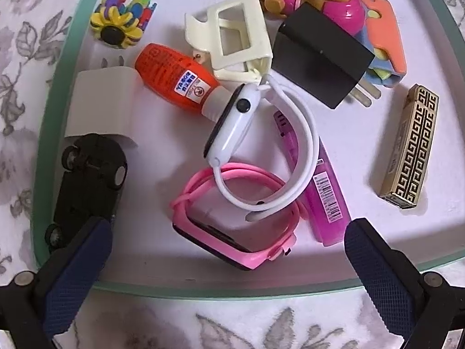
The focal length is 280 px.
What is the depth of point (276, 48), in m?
0.15
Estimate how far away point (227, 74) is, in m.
0.15
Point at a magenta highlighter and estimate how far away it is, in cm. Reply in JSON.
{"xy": [328, 203], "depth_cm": 13.6}
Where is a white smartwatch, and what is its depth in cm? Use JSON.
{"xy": [234, 126], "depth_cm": 11.0}
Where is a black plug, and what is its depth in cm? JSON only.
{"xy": [320, 56], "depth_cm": 13.4}
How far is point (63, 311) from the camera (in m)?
0.06
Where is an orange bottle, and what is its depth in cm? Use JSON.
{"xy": [174, 75], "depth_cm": 15.2}
